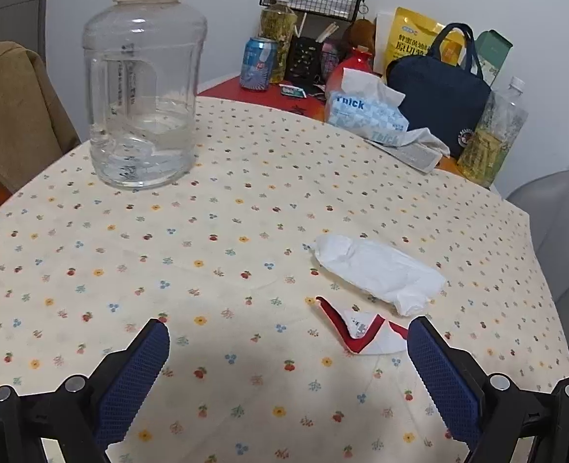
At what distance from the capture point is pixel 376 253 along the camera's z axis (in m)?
0.241

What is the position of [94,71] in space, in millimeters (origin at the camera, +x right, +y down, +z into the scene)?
(-166, -140, 197)

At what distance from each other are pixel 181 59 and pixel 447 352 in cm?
27.6

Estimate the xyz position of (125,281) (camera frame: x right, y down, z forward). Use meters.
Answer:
(-0.117, 0.037, 0.197)

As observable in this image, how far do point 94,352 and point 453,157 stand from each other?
0.675 m

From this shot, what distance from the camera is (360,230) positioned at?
29.4 cm

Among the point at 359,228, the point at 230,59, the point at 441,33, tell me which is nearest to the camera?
the point at 359,228

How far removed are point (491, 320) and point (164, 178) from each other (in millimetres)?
363

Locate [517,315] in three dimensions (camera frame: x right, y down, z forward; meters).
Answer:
(0.263, 0.093, 0.254)

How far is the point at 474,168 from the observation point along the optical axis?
1.616 feet

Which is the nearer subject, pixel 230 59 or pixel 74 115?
pixel 230 59

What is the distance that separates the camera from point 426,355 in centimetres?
9.2

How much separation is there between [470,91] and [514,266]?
370 mm

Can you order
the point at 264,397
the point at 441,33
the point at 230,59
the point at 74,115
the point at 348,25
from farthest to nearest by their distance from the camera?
the point at 74,115 → the point at 230,59 → the point at 348,25 → the point at 441,33 → the point at 264,397

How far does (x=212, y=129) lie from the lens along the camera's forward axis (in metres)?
0.405

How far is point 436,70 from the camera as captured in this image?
1.586 ft

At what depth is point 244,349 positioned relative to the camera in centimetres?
18.2

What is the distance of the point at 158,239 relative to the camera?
0.770ft

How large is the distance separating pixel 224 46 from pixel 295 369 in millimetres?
982

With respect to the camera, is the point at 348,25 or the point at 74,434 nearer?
the point at 74,434

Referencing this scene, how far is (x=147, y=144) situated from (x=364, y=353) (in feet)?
0.844

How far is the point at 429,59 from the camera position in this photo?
48.5 centimetres

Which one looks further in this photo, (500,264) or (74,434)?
(500,264)
